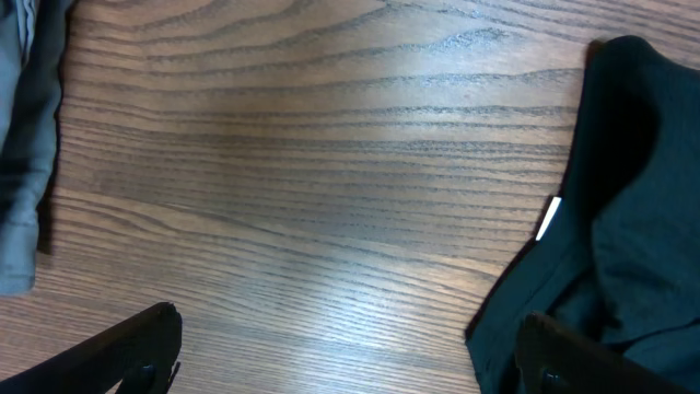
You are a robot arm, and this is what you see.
Compute the norm of the vector from the spot at pixel (650, 375) to the spot at pixel (165, 92). In cm, please. Answer in a sentence. The spot at pixel (650, 375) and the spot at pixel (165, 92) sit about 20.3 cm from each other.
depth of the spot at pixel (300, 366)
In cm, please. Answer in a sentence. Along the camera's viewing axis, the spot at pixel (300, 366) is 23.2 cm out.
Measure how far the spot at pixel (88, 155) and the spot at pixel (278, 34) are from each other. In cm, please. Answer in a sentence. The 3D distance between the spot at pixel (88, 155) and the spot at pixel (278, 34) comes to 12.1 cm.
Is the spot at pixel (650, 375) nearer the camera than the spot at pixel (278, 34) is? yes
